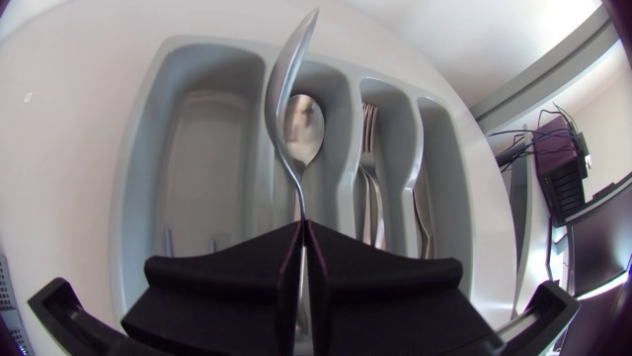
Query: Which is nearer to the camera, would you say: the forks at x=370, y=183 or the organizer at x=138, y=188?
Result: The organizer is in front.
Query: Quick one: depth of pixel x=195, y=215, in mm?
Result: Pixel x=195, y=215 sits about 148 mm away.
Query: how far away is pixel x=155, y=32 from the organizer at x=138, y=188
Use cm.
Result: About 20.8 cm, straight-line.
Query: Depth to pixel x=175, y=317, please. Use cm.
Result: Approximately 3.4 cm.
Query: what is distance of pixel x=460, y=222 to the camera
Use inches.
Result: Somewhere near 7.0 in.
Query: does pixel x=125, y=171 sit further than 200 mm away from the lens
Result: nope
